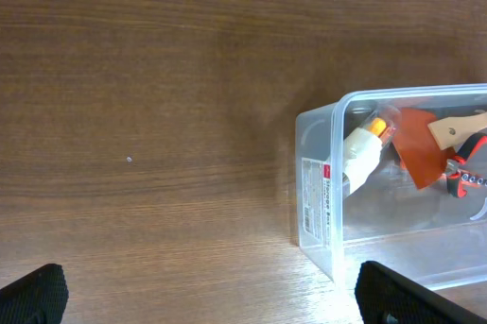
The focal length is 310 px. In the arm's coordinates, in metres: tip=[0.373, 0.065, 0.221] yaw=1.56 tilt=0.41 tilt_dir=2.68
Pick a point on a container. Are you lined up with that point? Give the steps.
Container: pixel (441, 236)
Where the gripper would land: (171, 183)
Error right in the image ≈ 0.355 m
Error up in the image ≈ -0.077 m
Image right, in the arm's axes = (cos(yaw), sin(yaw)) = (cos(1.56), sin(1.56)) = (0.011, 1.000)
Image up, in the arm's axes = (-sin(yaw), cos(yaw)) = (-1.000, 0.011)
Move = error right · image right + error up · image up = 0.355 · (0.011, 1.000) + (-0.077) · (-1.000, 0.011) = (0.081, 0.354) m
Goal = tip + move = (0.373, 0.065) + (0.081, 0.354) = (0.454, 0.419) m
Distance to move = √(0.081² + 0.354²) = 0.363 m
Lined up (within 0.02 m)? 0.363 ≥ 0.02, so no
